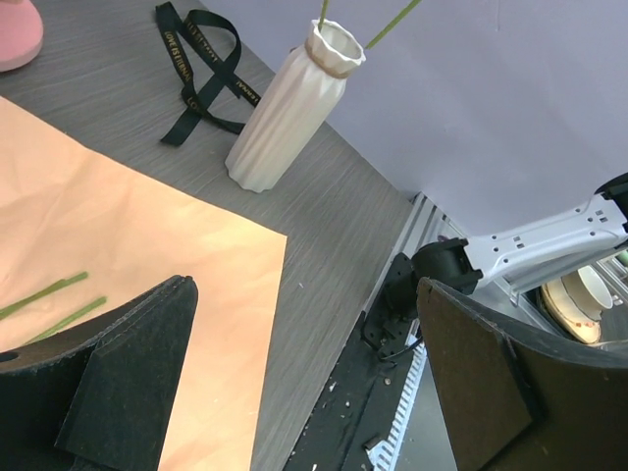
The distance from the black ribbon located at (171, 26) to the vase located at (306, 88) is 37.1 centimeters.
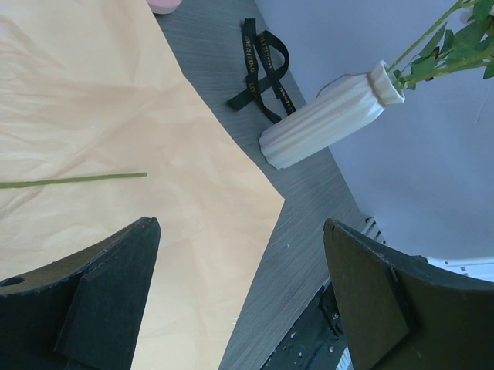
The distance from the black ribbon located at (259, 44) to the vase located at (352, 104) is 35.3 centimeters.
